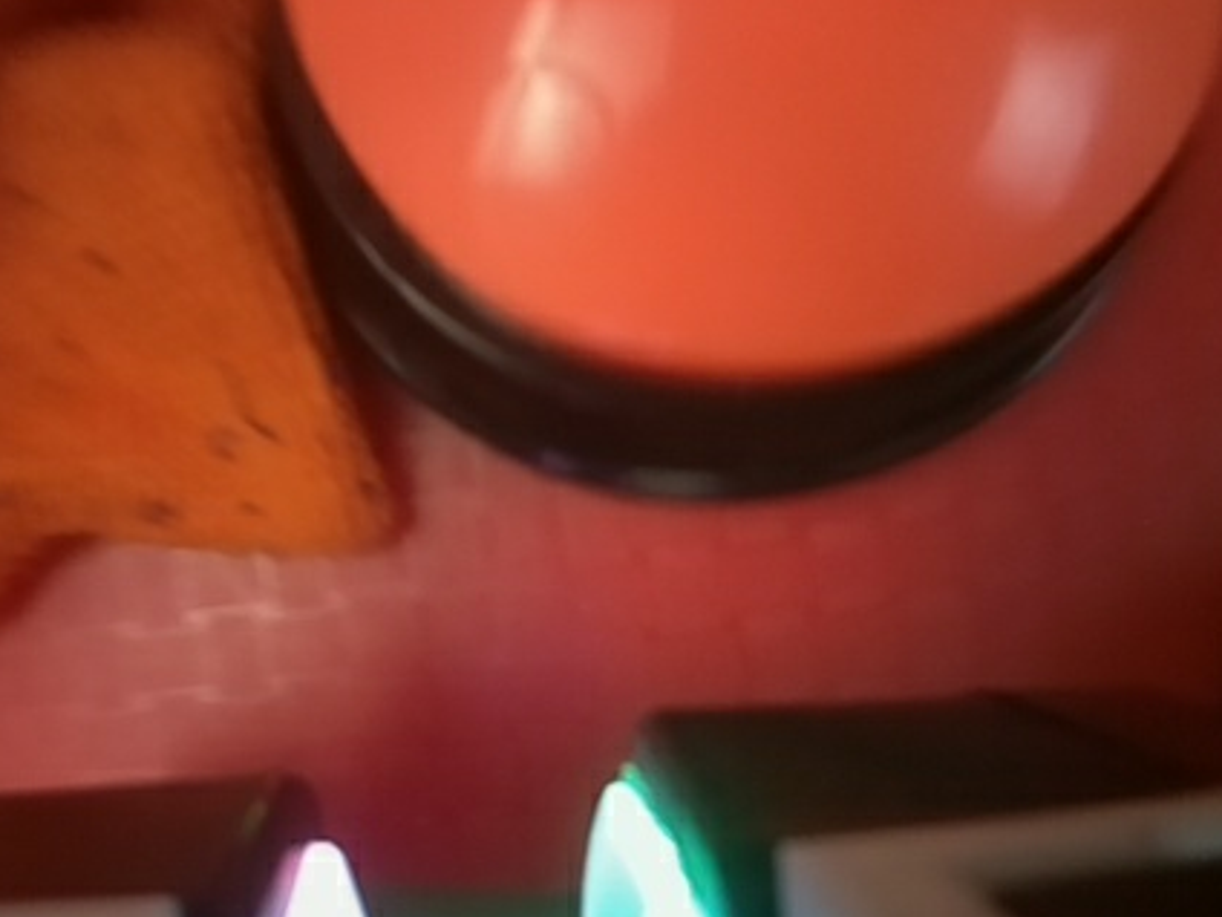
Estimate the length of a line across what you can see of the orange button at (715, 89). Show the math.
Physical span ≈ 6.3 cm
Edges: (318, 89), (1209, 89)
Apparent span = 1209 - 318 = 891 px
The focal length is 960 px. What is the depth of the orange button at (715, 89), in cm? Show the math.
Depth = focal length × physical span / apparent span = 960 × 6.3 / 891 = 6.8 cm
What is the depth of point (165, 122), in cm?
8.6
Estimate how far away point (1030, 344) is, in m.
0.083
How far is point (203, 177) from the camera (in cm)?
8.7
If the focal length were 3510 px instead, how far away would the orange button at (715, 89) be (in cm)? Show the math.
Depth = focal length × physical span / apparent span = 3510 × 6.3 / 891 = 24.8 cm
